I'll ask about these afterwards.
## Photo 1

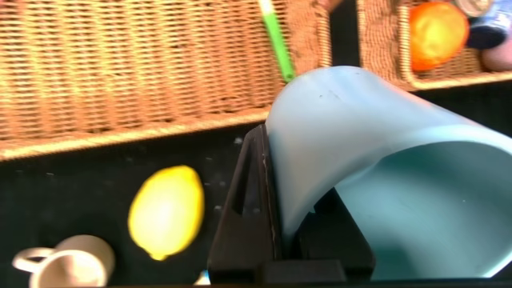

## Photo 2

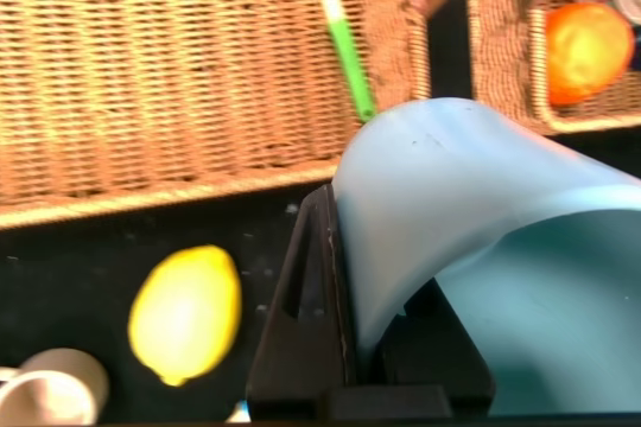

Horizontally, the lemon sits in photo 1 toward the left.
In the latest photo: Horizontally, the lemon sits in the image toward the left.
